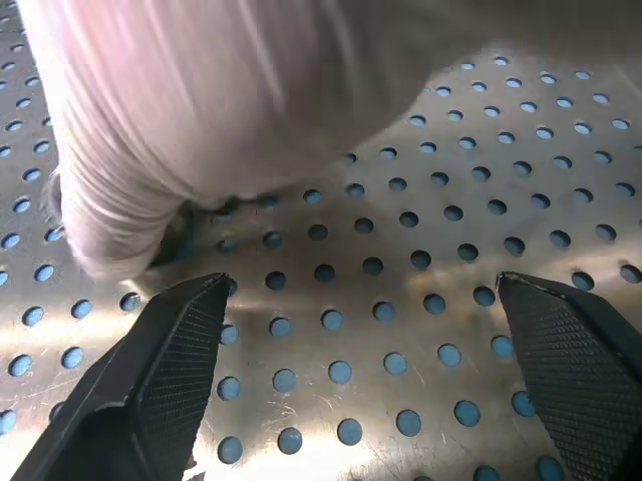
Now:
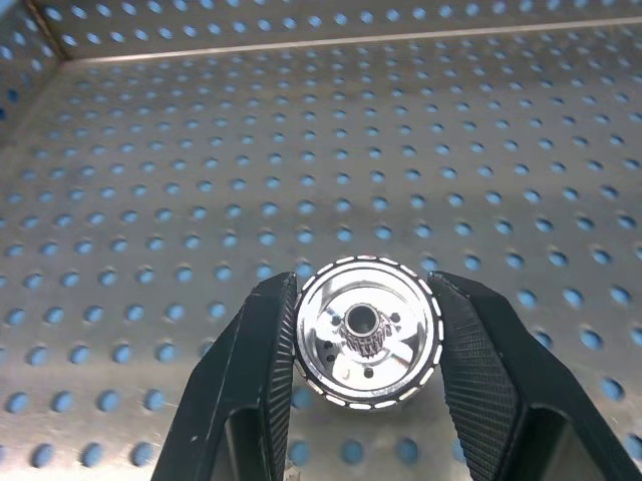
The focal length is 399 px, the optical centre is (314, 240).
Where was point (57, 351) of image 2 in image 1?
out of view
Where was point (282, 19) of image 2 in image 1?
out of view
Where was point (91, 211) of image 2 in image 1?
out of view
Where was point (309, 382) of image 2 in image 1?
on the gripper
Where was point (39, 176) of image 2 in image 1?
out of view
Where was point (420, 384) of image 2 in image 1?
moved
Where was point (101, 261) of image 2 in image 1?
out of view
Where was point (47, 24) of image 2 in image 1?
out of view
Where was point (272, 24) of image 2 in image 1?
out of view
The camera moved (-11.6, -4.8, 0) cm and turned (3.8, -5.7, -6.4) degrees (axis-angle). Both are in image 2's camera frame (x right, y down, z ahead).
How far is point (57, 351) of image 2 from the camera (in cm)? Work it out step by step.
Match in image 1: out of view, so can't triangulate
Estimated depth ≈ 16.1 cm
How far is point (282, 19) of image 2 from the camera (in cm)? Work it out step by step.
Match in image 1: out of view, so can't triangulate
Estimated depth ≈ 26.9 cm
